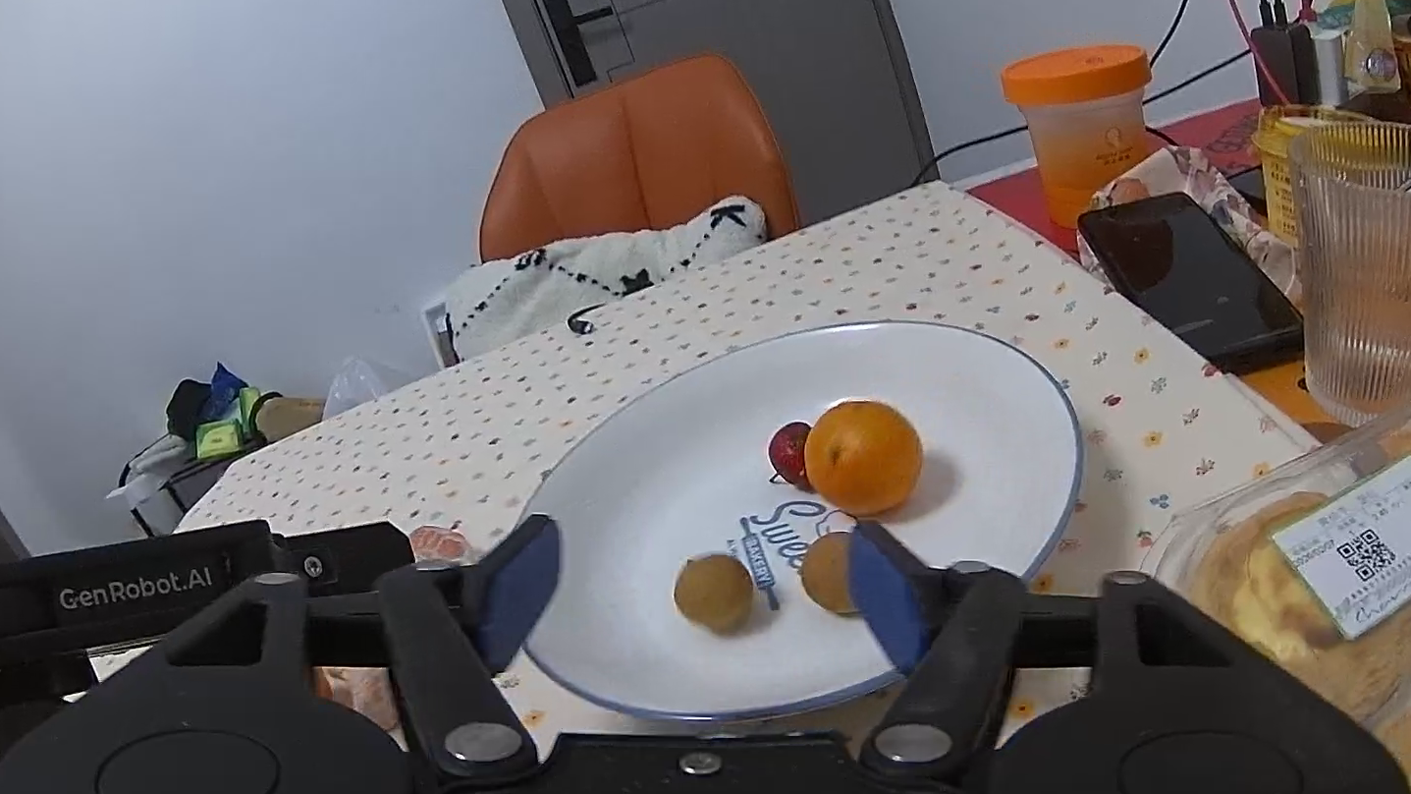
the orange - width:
42 mm
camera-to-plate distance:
270 mm
